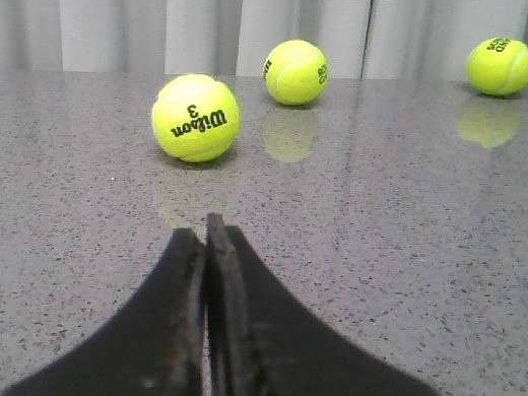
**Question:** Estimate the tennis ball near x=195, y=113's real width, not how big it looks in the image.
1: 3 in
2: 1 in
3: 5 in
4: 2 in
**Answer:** 1

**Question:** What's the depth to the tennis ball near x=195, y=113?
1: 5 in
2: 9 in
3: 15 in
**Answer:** 3

